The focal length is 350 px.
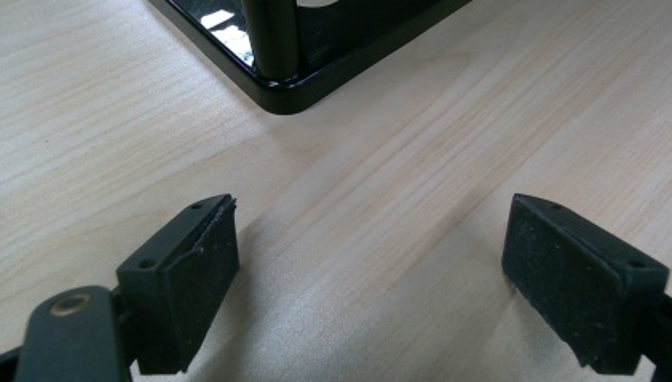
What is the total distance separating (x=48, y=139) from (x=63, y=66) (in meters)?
0.039

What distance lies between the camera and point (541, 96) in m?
0.136

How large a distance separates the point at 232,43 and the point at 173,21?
0.142 ft

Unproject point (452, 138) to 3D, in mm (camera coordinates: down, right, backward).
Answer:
(-19, 42, -126)

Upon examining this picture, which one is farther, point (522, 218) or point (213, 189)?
point (213, 189)

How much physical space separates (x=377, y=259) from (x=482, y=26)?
4.77 inches

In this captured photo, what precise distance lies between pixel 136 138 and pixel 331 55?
77 mm

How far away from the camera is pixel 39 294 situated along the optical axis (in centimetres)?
9.9

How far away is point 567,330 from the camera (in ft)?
0.227

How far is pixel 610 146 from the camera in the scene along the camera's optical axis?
12.5 cm

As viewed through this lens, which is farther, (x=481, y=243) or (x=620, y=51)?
(x=620, y=51)

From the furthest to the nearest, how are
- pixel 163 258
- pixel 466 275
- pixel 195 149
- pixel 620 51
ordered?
pixel 620 51
pixel 195 149
pixel 466 275
pixel 163 258

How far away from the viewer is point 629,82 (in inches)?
5.51

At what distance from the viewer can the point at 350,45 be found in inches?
5.16

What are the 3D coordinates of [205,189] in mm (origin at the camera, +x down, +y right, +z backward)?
(-1, -43, -115)

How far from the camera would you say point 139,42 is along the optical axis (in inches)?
5.90

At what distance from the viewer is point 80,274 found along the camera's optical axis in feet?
0.333

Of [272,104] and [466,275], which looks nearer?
[466,275]

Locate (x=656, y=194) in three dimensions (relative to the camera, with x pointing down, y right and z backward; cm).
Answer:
(0.1, 10.8, -11.5)

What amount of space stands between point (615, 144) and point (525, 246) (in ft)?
0.257

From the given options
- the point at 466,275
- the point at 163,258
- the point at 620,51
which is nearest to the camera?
the point at 163,258

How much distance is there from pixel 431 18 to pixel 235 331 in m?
0.145

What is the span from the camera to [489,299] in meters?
0.099
